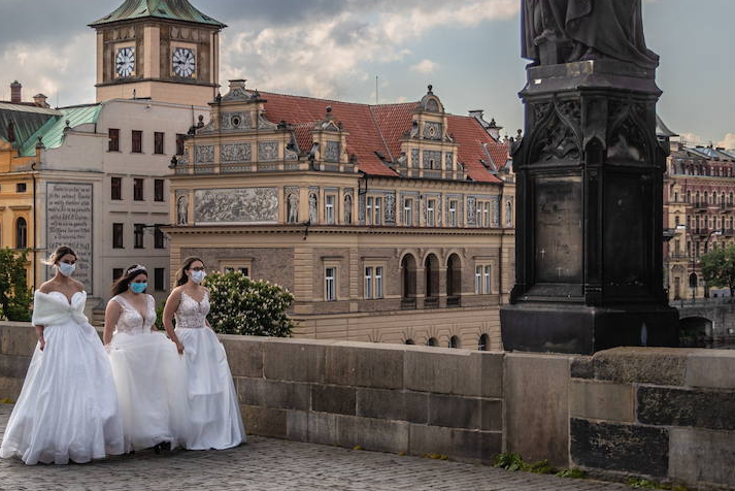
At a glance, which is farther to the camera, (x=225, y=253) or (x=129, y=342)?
(x=225, y=253)

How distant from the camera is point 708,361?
30.3 ft

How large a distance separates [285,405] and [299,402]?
0.61 feet

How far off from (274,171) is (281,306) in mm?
22963

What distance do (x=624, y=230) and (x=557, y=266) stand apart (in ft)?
1.80

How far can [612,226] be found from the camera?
10394 mm

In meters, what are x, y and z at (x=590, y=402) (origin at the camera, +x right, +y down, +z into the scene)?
(1.54, 1.09, 9.94)

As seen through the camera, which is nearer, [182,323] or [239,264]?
[182,323]

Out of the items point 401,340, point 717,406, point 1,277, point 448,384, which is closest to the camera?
point 717,406

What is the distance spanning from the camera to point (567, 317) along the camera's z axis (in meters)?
10.3

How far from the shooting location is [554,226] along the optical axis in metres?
10.5

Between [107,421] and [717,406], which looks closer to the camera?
[717,406]

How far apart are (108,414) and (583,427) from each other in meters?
3.91

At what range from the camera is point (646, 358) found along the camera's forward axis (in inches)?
378

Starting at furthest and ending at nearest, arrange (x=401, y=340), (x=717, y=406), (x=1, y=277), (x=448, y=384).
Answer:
(x=401, y=340), (x=1, y=277), (x=448, y=384), (x=717, y=406)

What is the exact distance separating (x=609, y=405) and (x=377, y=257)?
6907cm

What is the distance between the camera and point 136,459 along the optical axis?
11.5 metres

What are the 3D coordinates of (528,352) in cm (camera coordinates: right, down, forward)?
(118, 78, 1051)

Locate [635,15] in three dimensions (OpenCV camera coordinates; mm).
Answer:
(2011, -1724, 10762)

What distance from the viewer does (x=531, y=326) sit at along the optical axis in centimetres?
1047

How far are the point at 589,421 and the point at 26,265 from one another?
219ft

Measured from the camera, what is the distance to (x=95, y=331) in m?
11.9

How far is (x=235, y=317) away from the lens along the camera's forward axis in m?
51.3
